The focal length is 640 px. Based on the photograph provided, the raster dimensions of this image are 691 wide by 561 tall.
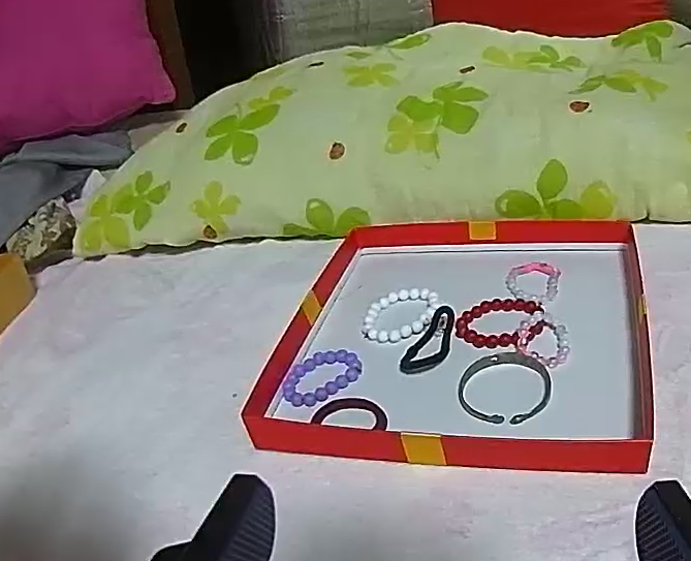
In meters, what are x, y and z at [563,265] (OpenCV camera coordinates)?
(0.189, -0.014, 0.529)

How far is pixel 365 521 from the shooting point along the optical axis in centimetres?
35.7

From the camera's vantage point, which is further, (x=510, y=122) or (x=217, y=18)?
(x=217, y=18)

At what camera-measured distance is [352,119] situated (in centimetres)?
67.0

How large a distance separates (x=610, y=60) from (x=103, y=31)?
0.767m

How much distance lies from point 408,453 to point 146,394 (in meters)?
0.241

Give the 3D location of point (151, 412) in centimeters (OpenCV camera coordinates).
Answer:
(-15.8, 10.3, 48.5)

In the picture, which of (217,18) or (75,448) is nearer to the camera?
(75,448)

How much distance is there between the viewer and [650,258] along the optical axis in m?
0.524

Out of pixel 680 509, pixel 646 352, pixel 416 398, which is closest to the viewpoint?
pixel 680 509

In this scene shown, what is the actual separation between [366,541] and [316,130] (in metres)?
0.458

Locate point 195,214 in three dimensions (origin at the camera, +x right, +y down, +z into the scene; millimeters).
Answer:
(-172, -75, 707)

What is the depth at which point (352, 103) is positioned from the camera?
26.91 inches

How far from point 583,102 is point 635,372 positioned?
308 millimetres

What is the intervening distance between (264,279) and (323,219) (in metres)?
0.090

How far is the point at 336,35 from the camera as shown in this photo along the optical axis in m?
1.193

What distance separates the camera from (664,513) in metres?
0.091

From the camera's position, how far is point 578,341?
442mm

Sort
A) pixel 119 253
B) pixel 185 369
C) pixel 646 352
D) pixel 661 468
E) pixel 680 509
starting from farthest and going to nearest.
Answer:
pixel 119 253 → pixel 185 369 → pixel 646 352 → pixel 661 468 → pixel 680 509

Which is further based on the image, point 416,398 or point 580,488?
point 416,398

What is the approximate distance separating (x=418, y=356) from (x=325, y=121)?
0.322m

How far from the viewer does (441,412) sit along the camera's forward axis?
0.414 meters

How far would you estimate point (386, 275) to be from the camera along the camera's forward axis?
1.883 feet
